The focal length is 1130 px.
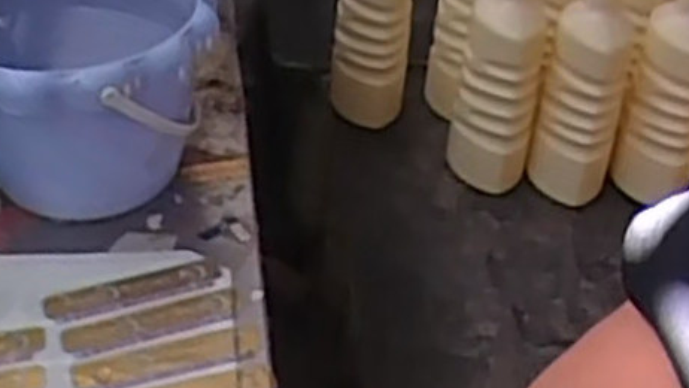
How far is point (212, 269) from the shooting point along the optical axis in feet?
2.00

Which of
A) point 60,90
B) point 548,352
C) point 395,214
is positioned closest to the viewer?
point 60,90

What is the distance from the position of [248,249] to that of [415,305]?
1.204ft

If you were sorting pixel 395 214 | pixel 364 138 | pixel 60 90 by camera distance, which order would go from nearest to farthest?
pixel 60 90 < pixel 395 214 < pixel 364 138

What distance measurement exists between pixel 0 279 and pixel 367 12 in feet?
2.02

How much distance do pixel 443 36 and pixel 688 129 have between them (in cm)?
26.6

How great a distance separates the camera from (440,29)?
1161mm

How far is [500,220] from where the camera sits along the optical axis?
107.4 centimetres

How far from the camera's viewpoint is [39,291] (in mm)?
593

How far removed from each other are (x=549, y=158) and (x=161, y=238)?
53.6cm

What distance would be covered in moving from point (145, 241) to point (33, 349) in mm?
98

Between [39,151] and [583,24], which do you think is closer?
[39,151]

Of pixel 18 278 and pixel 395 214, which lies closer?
pixel 18 278

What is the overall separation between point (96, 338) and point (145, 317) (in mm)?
28

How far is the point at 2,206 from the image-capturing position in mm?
647

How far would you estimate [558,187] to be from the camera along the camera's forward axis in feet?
3.58

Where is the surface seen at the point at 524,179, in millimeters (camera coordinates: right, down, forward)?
(175, -14, 1102)

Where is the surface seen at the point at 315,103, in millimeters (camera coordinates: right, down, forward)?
(-31, -97, 1215)

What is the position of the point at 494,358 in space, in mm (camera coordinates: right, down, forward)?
(122, 134, 922)

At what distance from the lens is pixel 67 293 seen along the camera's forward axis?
0.59 m

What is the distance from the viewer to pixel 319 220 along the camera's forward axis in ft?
4.41

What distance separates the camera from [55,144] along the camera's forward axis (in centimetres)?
58.0
